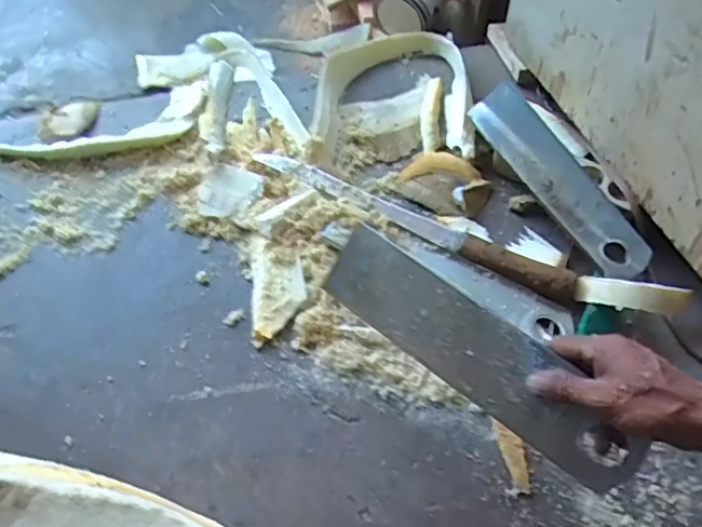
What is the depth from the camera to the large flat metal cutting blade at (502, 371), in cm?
52.6
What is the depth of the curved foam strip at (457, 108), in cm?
90.1
